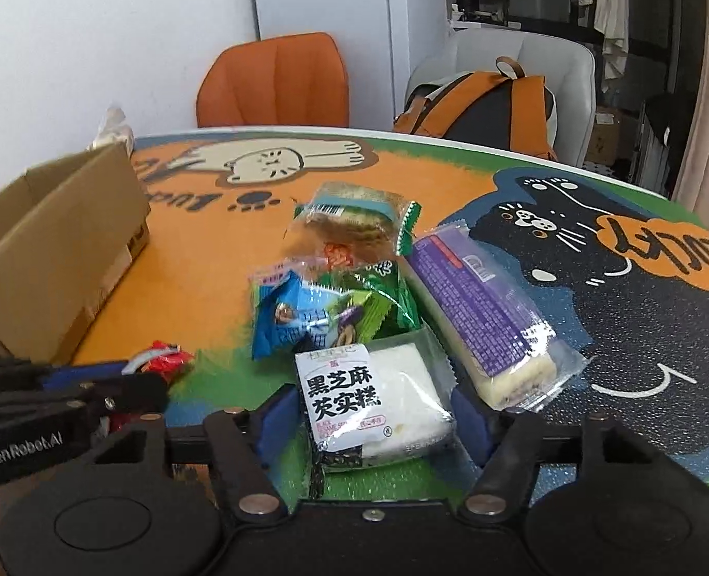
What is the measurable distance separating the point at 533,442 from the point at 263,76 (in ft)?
4.024

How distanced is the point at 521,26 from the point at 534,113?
2.583 meters

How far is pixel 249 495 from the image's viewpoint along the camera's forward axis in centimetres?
5.8

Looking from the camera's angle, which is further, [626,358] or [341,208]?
[341,208]

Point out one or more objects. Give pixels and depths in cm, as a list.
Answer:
- green packet (377,296): 18.3 cm
- orange backpack (492,98): 66.9 cm
- orange chair (279,82): 104.8 cm
- blue packet (295,321): 17.2 cm
- biscuit pack (352,214): 23.5 cm
- long purple roll (476,302): 18.6 cm

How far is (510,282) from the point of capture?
191 mm

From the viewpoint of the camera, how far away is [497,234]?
285 mm

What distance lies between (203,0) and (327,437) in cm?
129.7

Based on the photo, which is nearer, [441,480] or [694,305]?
[441,480]

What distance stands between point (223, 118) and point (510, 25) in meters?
2.469

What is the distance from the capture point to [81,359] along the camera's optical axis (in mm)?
215

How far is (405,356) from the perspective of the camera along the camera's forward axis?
148mm

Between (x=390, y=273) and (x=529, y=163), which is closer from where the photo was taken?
(x=390, y=273)

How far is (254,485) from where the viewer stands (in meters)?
0.061

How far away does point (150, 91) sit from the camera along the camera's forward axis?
2.890ft

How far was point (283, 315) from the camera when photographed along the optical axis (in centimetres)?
17.3

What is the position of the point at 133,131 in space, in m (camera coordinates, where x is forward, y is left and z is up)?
(0.882, 0.614, 0.435)

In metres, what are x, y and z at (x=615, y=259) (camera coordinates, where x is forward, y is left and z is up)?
(0.250, -0.201, 0.023)
